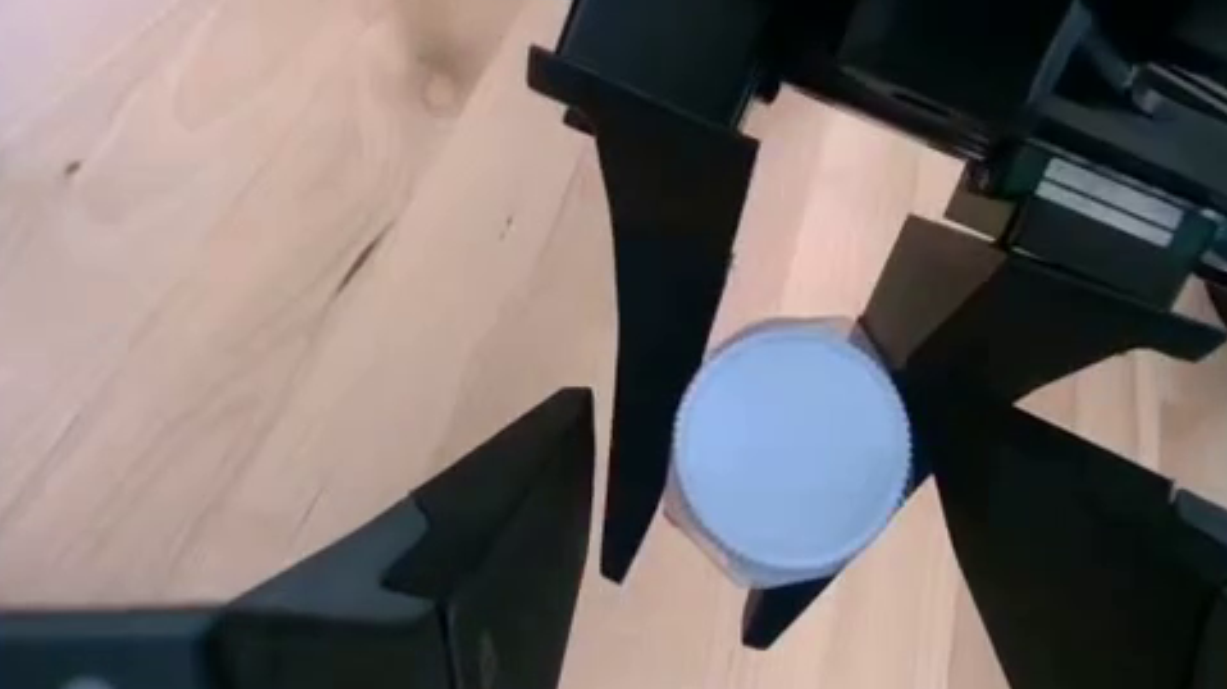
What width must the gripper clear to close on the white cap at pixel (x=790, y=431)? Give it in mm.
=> 28 mm.
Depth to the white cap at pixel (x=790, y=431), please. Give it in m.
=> 0.092 m.
